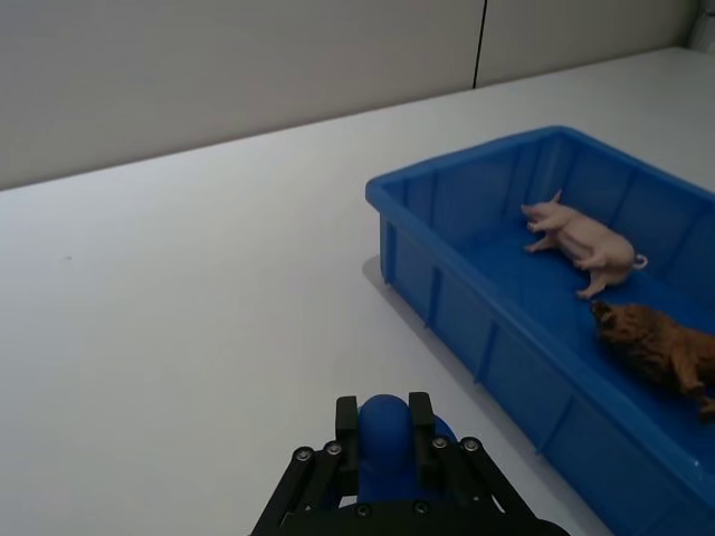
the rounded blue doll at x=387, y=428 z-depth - 161mm
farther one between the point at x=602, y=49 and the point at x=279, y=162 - the point at x=602, y=49
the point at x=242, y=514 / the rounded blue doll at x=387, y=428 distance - 82mm
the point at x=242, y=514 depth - 189mm
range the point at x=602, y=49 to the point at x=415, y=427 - 717mm
